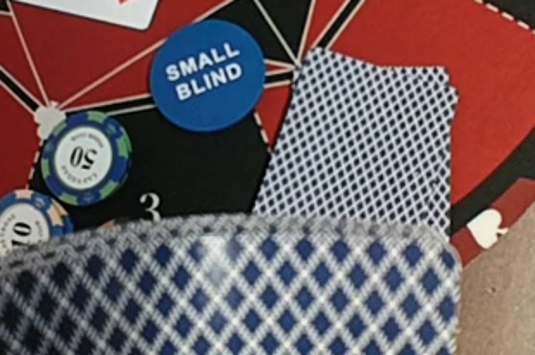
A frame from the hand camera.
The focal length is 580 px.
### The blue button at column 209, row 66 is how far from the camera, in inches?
9.3 in.

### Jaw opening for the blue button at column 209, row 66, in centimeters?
4.8 cm.

